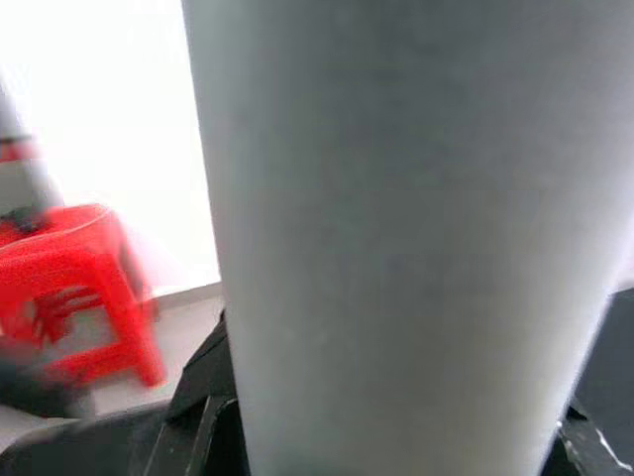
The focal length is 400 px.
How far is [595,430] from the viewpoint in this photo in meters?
0.06

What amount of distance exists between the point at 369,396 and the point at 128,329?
98.2 centimetres

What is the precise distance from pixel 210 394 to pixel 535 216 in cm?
5.3

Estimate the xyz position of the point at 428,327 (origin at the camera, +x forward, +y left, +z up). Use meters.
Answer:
(0.048, -0.014, -0.011)

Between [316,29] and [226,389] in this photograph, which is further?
[226,389]

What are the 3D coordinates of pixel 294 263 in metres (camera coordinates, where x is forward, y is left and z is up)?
(0.049, 0.003, -0.004)

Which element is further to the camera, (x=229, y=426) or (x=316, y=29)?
(x=229, y=426)

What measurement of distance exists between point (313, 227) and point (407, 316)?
0.051 feet

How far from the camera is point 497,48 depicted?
0.124 ft

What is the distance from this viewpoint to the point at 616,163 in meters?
0.04

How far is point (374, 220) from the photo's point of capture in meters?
0.04

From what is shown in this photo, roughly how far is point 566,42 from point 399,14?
0.054 feet

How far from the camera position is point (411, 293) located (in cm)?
4.6

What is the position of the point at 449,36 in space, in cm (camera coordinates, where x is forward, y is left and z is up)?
(3.7, -1.3, 1.9)

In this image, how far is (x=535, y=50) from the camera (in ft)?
0.12

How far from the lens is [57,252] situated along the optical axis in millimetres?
828

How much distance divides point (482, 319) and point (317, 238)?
0.073ft

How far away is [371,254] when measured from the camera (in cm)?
4.5

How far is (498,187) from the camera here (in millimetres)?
42
